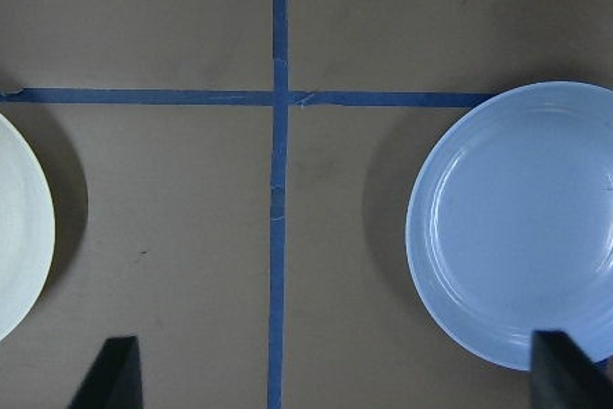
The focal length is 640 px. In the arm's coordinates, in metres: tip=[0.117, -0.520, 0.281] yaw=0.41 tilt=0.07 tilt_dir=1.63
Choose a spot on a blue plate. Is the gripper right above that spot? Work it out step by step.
Blue plate: pixel (550, 221)
Spot straight below the gripper: (292, 181)
Gap right in the picture ≈ 0.181 m
Gap up in the picture ≈ -0.032 m
Picture right, in the arm's axes = (cos(yaw), sin(yaw)) = (cos(0.41), sin(0.41)) = (0.917, 0.399)
Picture up, in the arm's axes = (-sin(yaw), cos(yaw)) = (-0.399, 0.917)
Move = gap right * picture right + gap up * picture up = 0.181 * (0.917, 0.399) + (-0.032) * (-0.399, 0.917) = (0.179, 0.043) m
Target = tip + move = (0.117, -0.520) + (0.179, 0.043) = (0.296, -0.477) m
Distance to move = sqrt(0.179^2 + 0.043^2) = 0.184 m
Lined up (within 0.02 m)? 0.184 >= 0.02, so no
